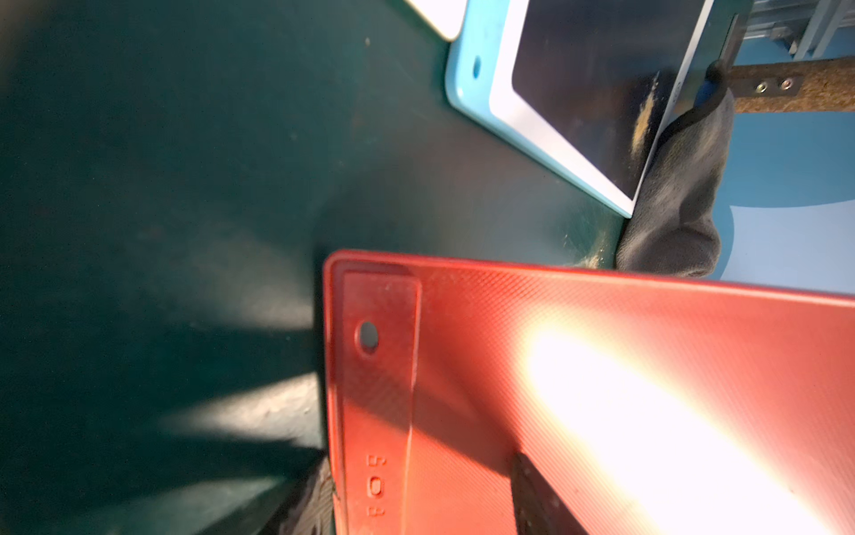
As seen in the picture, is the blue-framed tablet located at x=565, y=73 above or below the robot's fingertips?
Above
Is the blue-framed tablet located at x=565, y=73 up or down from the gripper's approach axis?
Up
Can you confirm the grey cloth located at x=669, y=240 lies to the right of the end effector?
Yes
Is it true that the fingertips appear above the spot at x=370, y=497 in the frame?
Yes
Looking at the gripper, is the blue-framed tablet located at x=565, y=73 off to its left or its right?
Right
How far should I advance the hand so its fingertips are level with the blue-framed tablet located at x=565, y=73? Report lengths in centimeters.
Roughly 7.3 cm
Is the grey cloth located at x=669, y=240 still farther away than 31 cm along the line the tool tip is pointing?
No
